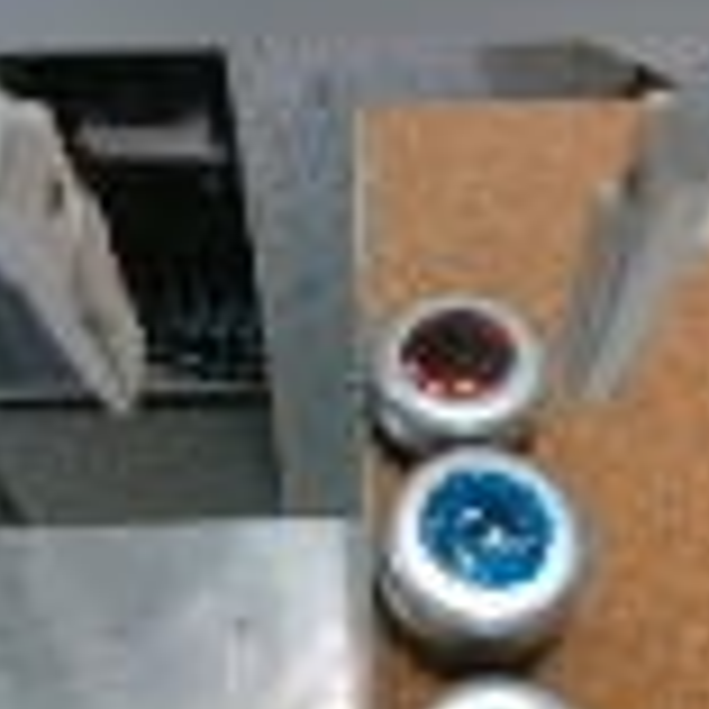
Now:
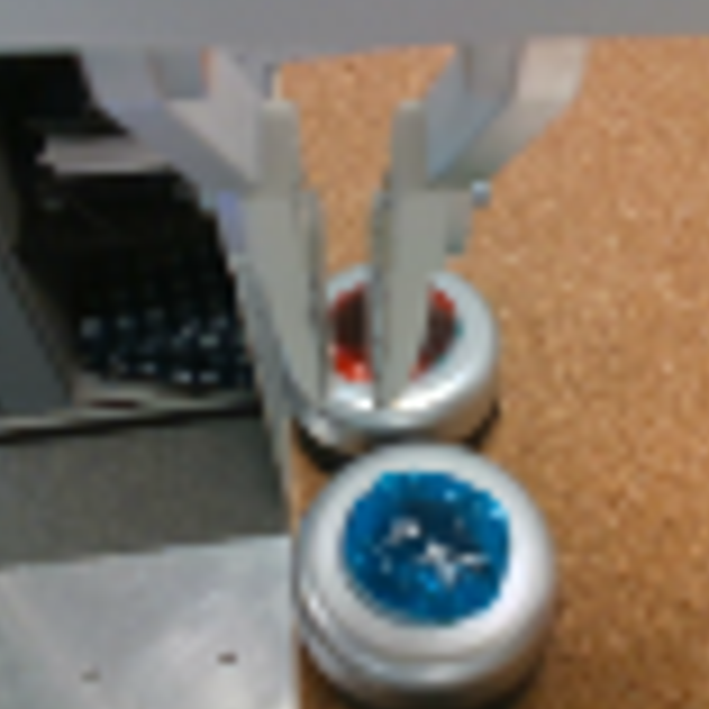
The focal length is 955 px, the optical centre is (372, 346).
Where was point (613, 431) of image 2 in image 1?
[629, 452]
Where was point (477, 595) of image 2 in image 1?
[525, 570]
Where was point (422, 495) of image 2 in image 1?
[486, 489]
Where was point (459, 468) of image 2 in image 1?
[514, 469]
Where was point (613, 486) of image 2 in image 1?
[625, 496]
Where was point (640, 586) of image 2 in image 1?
[643, 577]
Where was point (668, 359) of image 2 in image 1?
[677, 397]
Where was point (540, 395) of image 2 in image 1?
[570, 417]
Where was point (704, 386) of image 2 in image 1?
[706, 421]
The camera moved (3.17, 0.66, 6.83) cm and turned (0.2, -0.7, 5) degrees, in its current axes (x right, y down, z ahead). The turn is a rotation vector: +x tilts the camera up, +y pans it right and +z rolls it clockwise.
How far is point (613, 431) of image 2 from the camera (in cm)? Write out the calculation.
Same point in image 1: (629, 452)
Lens distortion: small
With the camera's turn undone = (629, 452) rotated by (-0.2, 0.7, -5) degrees = (650, 432)
Disparity in x = 650 − 613 = 37 px
Pixels from centre = 650 − 372 = 278 px
Depth = (focal length × move right − pixels from centre × move ahead) / disparity = (955 × 3.17 − 278 × 6.83) / 37 = (3027.35 − 1898.74) / 37 = 1128.61 / 37 = 30.5 cm
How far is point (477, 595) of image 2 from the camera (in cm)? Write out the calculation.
Same point in image 1: (525, 570)
Lens distortion: small
With the camera's turn undone = (525, 570) rotated by (-0.2, 0.7, -5) degrees = (556, 559)
Disparity in x = 556 − 477 = 79 px
Pixels from centre = 556 − 372 = 184 px
Depth = (focal length × move right − pixels from centre × move ahead) / disparity = (955 × 3.17 − 184 × 6.83) / 79 = (3027.35 − 1256.72) / 79 = 1770.63 / 79 = 22.4 cm
